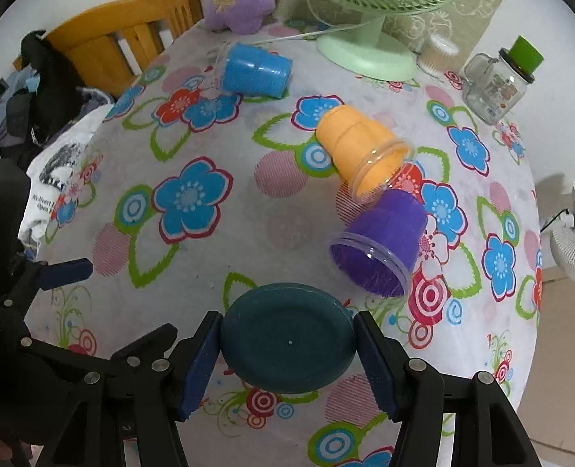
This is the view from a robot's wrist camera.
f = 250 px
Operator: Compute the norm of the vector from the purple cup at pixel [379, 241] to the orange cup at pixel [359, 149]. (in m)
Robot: 0.083 metres
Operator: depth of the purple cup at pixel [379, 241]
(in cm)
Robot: 15.5 centimetres
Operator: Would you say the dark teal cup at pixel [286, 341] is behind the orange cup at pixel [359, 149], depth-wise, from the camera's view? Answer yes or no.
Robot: No
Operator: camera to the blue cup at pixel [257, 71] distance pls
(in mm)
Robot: 238 millimetres
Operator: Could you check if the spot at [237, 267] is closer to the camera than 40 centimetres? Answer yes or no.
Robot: Yes
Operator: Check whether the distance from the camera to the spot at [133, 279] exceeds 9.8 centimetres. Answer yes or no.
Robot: Yes
